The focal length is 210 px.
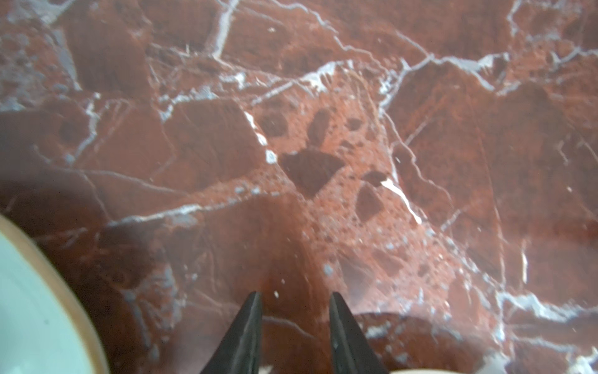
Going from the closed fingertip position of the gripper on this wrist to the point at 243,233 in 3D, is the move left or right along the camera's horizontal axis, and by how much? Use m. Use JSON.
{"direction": "left", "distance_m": 0.026}

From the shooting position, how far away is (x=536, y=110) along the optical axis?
0.381 ft

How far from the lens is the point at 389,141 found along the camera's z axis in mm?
109

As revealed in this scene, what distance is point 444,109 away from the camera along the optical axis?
0.113 meters

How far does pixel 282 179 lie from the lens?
0.342ft

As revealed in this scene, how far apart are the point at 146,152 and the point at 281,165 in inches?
2.55

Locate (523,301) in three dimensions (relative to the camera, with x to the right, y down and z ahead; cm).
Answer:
(11.7, 5.6, 10.8)

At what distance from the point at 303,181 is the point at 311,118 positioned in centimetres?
3.1

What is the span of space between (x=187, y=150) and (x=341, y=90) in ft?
0.272

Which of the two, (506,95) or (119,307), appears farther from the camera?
(506,95)

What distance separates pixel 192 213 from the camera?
0.328 feet

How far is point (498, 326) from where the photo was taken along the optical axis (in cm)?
10.6

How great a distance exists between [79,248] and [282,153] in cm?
10.1

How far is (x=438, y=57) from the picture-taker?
4.51 inches

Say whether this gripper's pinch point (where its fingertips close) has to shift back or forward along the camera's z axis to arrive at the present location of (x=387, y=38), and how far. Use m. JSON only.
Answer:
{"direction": "forward", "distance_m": 0.018}

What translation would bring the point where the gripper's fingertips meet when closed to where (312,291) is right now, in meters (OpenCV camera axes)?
(0.007, -0.003, 0.006)

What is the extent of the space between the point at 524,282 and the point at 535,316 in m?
0.017

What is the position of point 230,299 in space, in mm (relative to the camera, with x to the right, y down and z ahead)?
(-32, 50, 98)

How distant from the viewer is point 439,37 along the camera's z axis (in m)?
0.115

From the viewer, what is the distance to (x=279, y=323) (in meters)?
0.099

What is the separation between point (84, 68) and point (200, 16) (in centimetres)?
6.1

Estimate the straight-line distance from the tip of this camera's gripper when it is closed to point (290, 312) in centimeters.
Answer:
0.8

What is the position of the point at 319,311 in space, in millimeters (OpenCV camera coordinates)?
(10, 56, 101)
